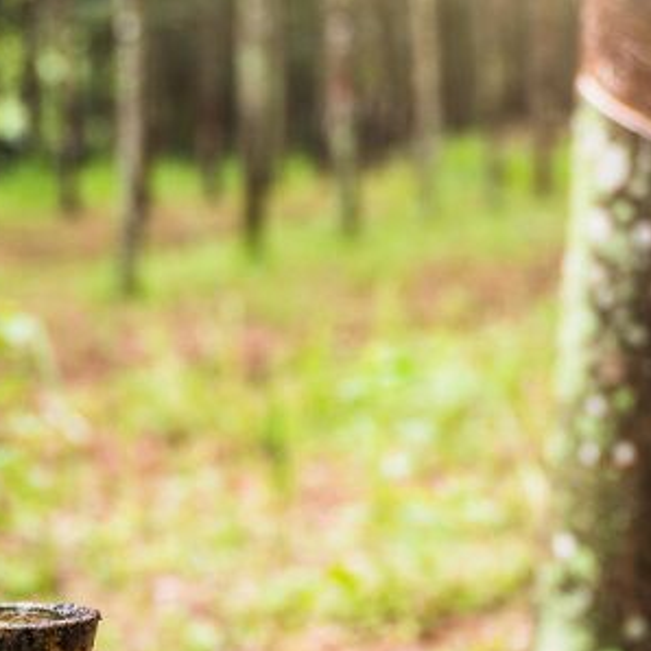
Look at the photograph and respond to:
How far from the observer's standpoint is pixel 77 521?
7.81m

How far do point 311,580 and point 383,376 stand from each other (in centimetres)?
164

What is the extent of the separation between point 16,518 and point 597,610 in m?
3.87

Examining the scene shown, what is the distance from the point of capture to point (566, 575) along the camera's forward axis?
4.86 m

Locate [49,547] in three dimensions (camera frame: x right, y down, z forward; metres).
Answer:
(-1.44, 1.15, 7.21)

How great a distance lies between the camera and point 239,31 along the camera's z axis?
117ft

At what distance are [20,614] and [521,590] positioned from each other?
16.4 feet

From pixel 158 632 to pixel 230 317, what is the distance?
6.85m

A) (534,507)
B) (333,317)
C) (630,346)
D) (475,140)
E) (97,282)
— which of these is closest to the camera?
(630,346)

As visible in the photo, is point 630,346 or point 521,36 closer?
point 630,346

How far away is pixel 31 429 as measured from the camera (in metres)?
8.38

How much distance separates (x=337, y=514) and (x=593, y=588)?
3.25 metres

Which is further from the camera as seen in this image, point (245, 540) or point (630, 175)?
point (245, 540)

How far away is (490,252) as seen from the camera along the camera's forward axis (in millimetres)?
16229

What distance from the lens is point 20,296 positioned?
15.7m

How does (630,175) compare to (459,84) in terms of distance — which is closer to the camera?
(630,175)

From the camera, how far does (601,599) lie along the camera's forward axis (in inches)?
189

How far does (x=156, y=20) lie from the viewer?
34369 mm

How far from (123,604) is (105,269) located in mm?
11354

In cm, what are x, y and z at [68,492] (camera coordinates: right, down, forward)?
(-152, 99, 826)

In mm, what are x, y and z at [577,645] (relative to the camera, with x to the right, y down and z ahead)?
(859, 1093, 4846)

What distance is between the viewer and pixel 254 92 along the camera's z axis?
1698 cm

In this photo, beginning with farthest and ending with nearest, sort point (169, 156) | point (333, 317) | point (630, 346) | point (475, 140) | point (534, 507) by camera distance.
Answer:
point (169, 156), point (475, 140), point (333, 317), point (534, 507), point (630, 346)
